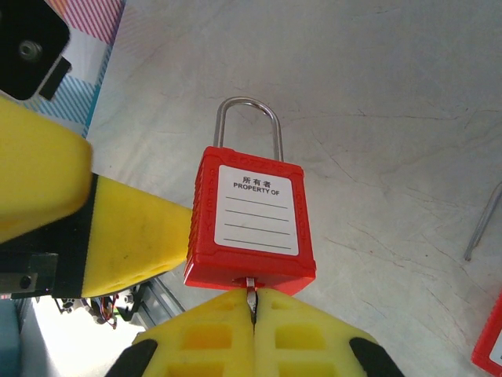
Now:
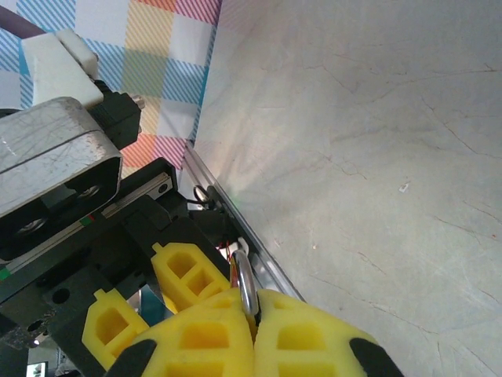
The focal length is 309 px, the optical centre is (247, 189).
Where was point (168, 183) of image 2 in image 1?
moved
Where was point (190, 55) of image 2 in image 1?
[79, 71]
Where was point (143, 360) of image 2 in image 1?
on the gripper
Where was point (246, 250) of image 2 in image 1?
[137, 286]
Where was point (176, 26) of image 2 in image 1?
hidden
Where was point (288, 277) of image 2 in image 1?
[184, 309]
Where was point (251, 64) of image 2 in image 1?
[150, 88]
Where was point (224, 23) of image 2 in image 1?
[121, 44]
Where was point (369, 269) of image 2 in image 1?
hidden
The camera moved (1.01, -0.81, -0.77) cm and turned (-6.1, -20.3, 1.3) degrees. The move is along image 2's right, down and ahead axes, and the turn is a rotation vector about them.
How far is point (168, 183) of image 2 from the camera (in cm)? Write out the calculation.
In image 1: it moved, so can't triangulate
Depth ≈ 16.3 cm
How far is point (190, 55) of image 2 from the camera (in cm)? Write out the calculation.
In image 1: (79, 71)
Lens distortion: small
Without the rotation = (79, 71) rotated by (6.1, 20.3, -1.3) degrees = (196, 50)
Disparity in x = 196 - 190 = 6 px, too small to triangulate
Depth ≈ 67.1 cm
